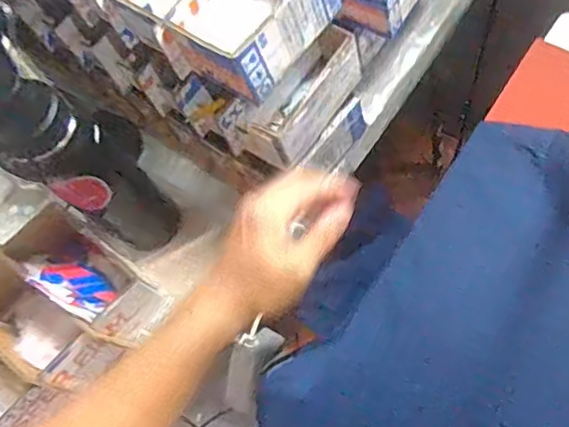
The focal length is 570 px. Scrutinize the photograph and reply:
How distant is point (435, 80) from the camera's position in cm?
94.8

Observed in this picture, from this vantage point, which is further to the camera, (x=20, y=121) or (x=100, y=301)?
(x=100, y=301)

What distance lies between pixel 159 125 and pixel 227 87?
21.4cm

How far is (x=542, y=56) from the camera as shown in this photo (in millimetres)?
609

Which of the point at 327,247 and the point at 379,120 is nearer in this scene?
the point at 327,247

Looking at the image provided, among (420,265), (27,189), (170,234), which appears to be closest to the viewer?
(420,265)

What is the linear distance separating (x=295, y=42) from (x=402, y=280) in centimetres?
26.8

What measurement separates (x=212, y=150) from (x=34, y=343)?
0.30 m

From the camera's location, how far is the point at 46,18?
77.7 cm

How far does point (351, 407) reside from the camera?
52.3 centimetres

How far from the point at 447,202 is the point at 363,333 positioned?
14.9 centimetres

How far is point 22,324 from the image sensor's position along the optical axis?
28.96 inches

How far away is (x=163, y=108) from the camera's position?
75.0 centimetres

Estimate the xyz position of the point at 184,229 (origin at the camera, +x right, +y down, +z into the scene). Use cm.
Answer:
(-12.2, 2.3, 78.9)

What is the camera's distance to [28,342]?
70.6cm

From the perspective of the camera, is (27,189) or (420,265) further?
(27,189)

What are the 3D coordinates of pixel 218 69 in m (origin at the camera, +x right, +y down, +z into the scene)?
(-0.060, -0.146, 0.627)

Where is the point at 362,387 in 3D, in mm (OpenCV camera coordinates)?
(75, 164, 524)

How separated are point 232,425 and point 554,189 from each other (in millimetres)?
555

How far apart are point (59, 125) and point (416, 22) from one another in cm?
48.8

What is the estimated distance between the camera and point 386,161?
38.74 inches

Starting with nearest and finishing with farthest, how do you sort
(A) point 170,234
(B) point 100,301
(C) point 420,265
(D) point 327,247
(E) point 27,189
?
(D) point 327,247 < (C) point 420,265 < (B) point 100,301 < (A) point 170,234 < (E) point 27,189

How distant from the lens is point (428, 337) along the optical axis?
0.52 m
